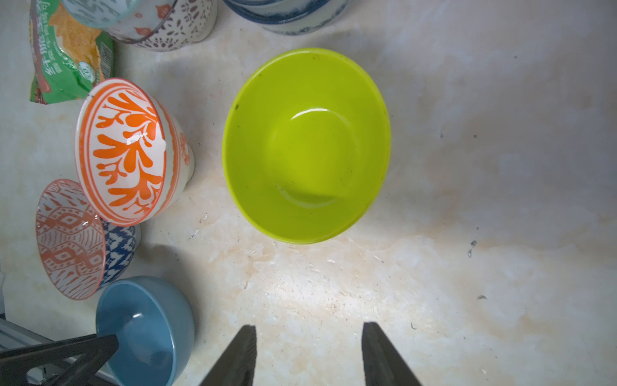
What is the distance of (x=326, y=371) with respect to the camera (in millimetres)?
196

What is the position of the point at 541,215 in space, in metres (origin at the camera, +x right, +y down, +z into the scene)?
(0.152, 0.009, 0.139)

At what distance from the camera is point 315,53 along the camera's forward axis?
126 mm

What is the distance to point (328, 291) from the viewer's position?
190 mm

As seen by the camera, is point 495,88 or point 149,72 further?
point 149,72

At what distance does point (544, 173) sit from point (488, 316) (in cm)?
9.7

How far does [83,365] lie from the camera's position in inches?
7.87

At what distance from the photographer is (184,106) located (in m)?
0.224

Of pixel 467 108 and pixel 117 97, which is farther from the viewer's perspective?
pixel 117 97

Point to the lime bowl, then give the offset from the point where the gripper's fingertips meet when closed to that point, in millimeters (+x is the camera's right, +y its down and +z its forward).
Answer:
[307,144], offset (1, -92, 77)

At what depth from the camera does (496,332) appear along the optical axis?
15.2 cm

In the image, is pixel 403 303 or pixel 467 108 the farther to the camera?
pixel 403 303

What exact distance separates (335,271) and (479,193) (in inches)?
4.66

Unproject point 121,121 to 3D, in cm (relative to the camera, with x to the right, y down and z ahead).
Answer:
(-17.2, -6.8, 20.3)

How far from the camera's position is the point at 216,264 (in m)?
0.229

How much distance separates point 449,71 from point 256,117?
13.6cm

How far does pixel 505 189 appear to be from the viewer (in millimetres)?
144

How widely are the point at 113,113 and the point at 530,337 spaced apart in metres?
0.365
